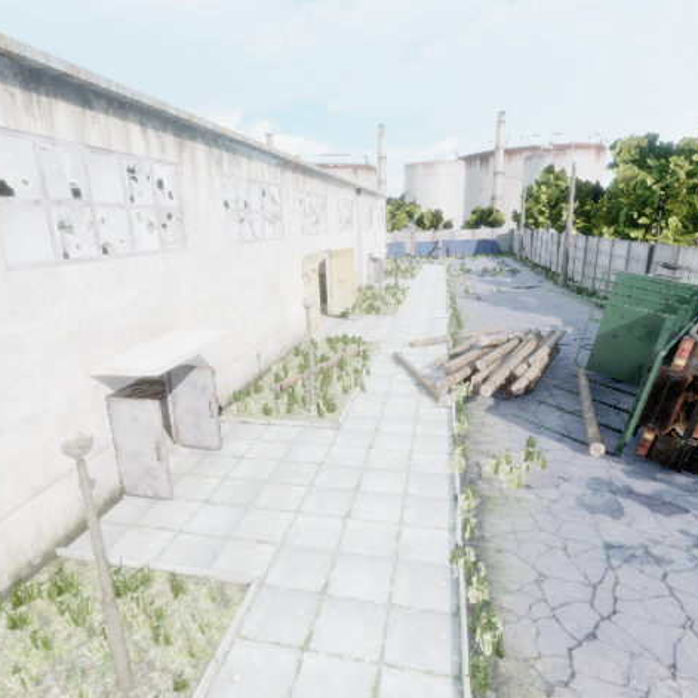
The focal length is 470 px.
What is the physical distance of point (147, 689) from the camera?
5.52 m

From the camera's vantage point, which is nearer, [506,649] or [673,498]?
[506,649]

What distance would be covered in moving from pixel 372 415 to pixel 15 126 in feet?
34.2

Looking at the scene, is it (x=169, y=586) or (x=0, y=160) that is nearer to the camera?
(x=169, y=586)

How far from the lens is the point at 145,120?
10.3 meters

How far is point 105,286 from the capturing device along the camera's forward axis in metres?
9.09

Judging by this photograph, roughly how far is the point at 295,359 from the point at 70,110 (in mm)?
12914

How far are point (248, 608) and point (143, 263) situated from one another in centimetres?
739

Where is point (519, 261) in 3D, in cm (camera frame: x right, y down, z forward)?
(2076, -1063, 6063)

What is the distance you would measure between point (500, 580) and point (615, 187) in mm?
36155

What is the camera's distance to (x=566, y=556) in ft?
26.1

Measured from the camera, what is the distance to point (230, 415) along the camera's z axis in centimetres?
1402

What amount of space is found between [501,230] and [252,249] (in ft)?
218

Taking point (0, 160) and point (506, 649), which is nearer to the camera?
point (506, 649)

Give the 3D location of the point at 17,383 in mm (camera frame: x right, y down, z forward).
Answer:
(-5235, 544, 7084)

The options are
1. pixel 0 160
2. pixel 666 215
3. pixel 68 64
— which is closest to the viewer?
pixel 68 64

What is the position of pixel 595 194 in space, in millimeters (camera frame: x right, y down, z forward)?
(18842, -11815, 38649)

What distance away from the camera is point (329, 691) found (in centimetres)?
556

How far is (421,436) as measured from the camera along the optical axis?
12.5 m

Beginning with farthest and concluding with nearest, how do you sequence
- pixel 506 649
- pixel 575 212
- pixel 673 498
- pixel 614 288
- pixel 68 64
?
pixel 575 212 > pixel 614 288 > pixel 673 498 > pixel 68 64 > pixel 506 649

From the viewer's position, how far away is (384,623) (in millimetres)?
6568

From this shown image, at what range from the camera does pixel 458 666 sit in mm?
5934

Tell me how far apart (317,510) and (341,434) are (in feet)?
11.6
